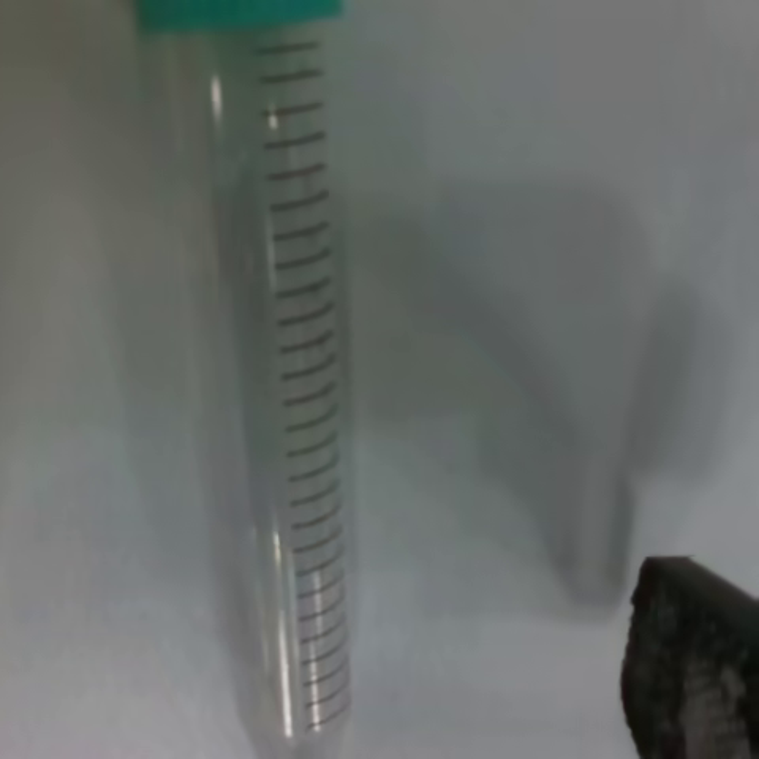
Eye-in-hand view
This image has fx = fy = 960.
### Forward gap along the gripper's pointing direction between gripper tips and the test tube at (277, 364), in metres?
0.019 metres

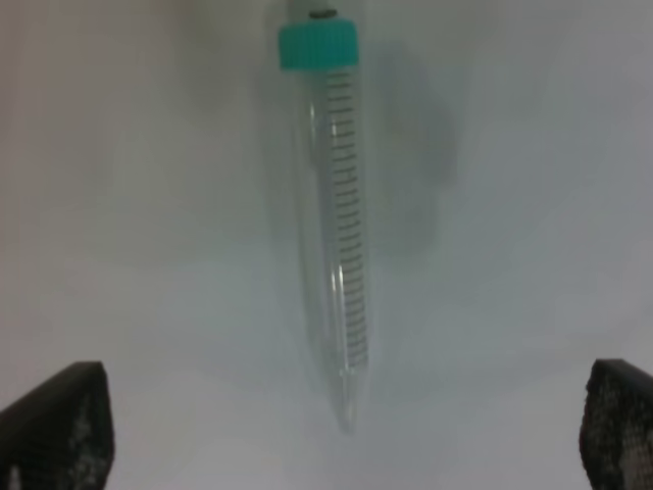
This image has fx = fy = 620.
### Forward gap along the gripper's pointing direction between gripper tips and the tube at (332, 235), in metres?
0.081 metres

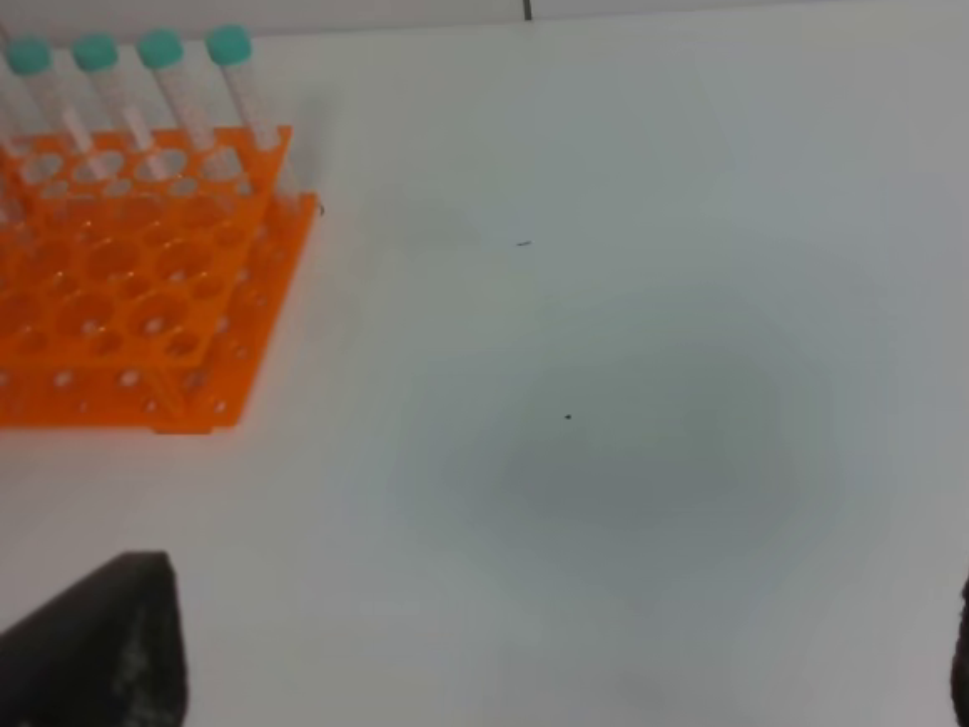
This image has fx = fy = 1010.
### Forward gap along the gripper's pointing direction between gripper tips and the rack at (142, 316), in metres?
0.360 metres

